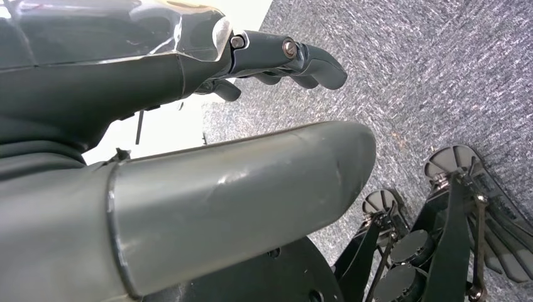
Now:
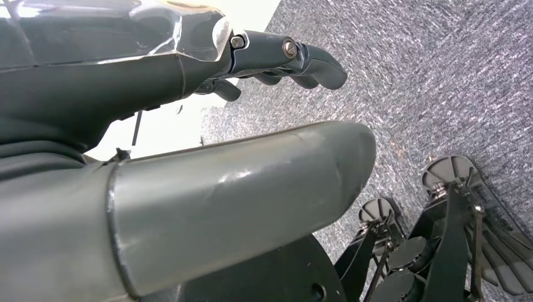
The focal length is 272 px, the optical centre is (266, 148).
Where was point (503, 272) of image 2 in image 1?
[507, 260]
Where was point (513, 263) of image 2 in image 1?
[517, 251]
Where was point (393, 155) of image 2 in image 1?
[394, 146]
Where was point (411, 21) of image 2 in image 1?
[409, 9]
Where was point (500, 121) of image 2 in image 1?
[502, 108]
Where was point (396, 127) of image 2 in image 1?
[397, 118]
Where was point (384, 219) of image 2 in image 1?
[387, 211]
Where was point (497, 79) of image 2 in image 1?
[498, 66]
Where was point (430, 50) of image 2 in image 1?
[430, 37]
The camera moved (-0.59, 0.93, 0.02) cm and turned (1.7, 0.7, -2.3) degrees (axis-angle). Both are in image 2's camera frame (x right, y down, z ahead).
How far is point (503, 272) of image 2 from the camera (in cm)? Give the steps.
Match in image 1: (507, 260)
Lens distortion: small
Without the rotation = (507, 260) rotated by (-1.7, -0.7, 2.3) degrees = (499, 278)
Shift in y = 278 - 272 = 6 px, too small to triangulate
Depth by eye ≈ 42.6 cm
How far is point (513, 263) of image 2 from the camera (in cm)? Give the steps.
Match in image 1: (517, 251)
Lens distortion: small
Without the rotation = (517, 251) rotated by (-1.7, -0.7, 2.3) degrees = (509, 269)
Shift in y = 269 - 263 = 6 px, too small to triangulate
Depth by eye ≈ 41.6 cm
